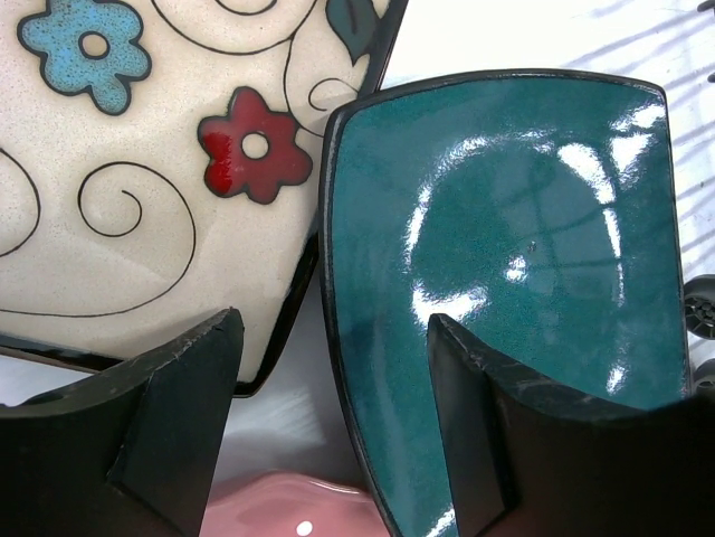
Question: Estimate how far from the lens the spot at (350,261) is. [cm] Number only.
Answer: 15.1

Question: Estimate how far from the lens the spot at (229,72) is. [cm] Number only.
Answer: 15.1

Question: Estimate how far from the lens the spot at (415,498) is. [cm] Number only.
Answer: 16.7

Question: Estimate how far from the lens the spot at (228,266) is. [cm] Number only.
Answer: 15.4

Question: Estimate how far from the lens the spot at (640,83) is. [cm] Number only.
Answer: 19.2

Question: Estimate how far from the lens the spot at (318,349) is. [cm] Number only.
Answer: 17.6

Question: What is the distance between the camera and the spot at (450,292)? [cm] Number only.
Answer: 17.3

